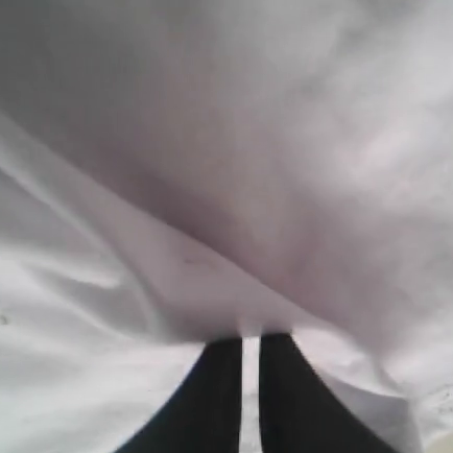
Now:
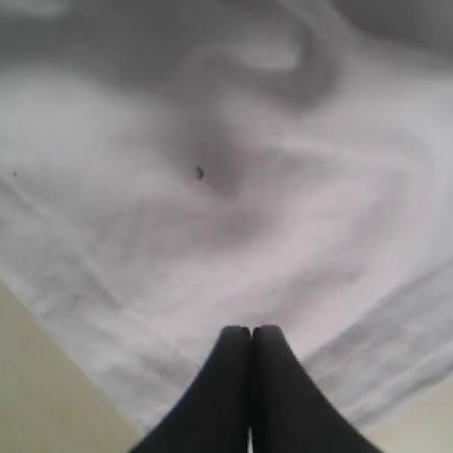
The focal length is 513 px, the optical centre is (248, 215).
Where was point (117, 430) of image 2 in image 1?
out of view
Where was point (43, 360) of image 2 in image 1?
out of view
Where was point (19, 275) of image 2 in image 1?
out of view
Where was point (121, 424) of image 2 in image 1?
out of view
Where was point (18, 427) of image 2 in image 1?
out of view
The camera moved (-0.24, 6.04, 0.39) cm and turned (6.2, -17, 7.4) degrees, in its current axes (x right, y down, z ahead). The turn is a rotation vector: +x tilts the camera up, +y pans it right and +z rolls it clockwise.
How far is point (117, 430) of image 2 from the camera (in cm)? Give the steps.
Same point in image 1: out of view, so can't triangulate
Estimated depth ≈ 20.9 cm
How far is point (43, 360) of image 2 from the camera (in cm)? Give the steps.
Same point in image 1: out of view, so can't triangulate
Estimated depth ≈ 20.1 cm
